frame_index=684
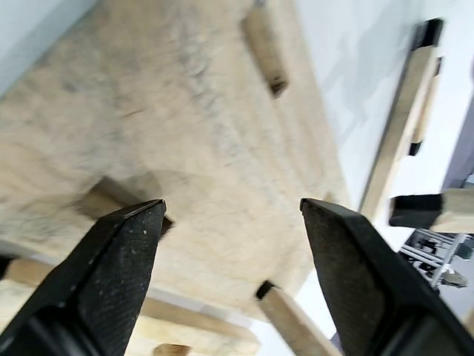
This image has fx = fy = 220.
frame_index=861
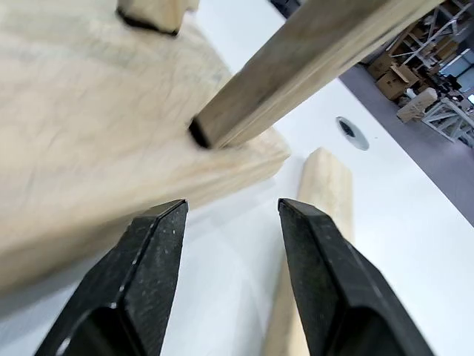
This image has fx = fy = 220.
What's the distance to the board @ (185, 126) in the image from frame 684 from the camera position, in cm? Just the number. 10.0
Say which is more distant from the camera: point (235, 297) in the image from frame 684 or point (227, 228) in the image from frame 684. point (235, 297) in the image from frame 684
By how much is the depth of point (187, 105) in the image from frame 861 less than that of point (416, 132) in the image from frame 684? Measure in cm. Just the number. 19.2
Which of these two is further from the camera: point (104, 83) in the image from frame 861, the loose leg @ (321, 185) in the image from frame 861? loose leg @ (321, 185) in the image from frame 861
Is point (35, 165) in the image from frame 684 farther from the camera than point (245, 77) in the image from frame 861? no
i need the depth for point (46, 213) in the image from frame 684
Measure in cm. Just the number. 7.8
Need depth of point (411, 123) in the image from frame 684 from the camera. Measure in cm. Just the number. 26.3
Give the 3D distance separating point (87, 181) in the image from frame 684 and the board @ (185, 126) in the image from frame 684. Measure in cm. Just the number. 4.4
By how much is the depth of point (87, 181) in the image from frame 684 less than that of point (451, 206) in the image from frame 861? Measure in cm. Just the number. 26.5
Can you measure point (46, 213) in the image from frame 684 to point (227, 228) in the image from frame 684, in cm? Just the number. 8.9
